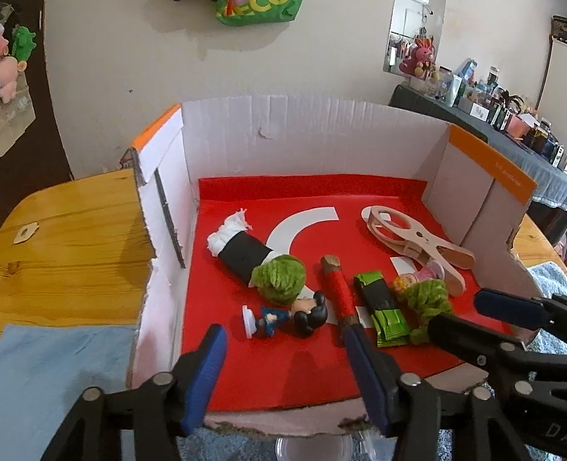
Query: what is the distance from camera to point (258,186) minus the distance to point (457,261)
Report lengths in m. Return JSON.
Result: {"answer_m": 0.054}
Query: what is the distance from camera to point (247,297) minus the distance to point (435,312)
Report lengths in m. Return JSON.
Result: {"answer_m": 0.035}
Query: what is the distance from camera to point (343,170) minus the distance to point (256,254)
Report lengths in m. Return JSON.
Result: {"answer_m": 0.076}
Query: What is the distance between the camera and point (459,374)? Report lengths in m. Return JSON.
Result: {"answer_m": 0.116}
